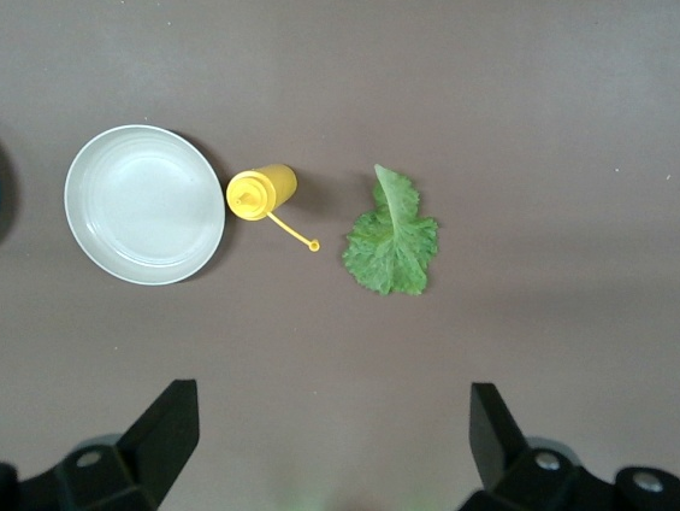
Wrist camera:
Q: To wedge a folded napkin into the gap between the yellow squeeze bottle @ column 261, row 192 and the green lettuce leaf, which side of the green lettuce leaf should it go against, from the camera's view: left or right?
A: Left.
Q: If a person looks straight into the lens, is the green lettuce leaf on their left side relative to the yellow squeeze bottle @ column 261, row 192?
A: Yes.
